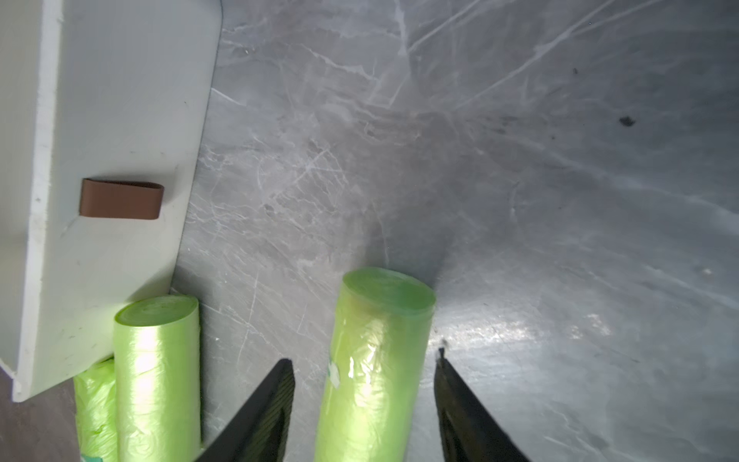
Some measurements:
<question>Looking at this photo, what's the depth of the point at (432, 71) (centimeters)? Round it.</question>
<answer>14cm.</answer>
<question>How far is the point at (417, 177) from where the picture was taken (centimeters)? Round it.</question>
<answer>15cm.</answer>
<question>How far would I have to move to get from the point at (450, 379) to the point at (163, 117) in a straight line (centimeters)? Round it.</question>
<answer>21cm.</answer>
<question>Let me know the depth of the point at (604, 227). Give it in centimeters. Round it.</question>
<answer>12cm.</answer>
